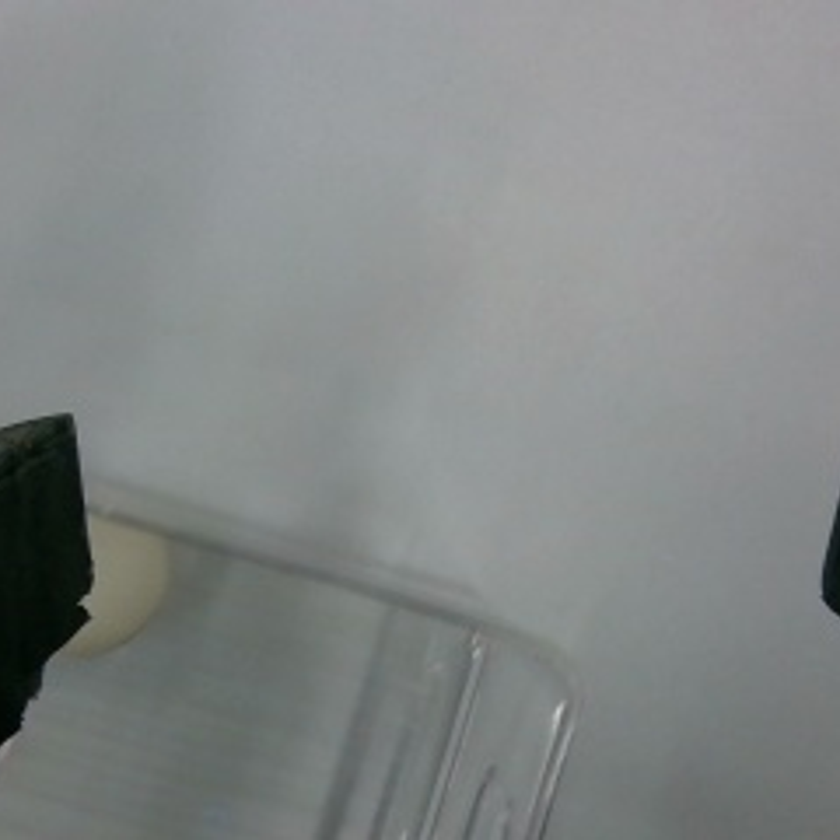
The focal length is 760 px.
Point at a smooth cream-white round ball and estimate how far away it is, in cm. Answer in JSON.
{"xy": [131, 551], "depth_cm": 21.2}
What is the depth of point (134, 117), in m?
0.216
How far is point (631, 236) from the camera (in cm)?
22.6
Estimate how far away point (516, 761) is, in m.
0.219
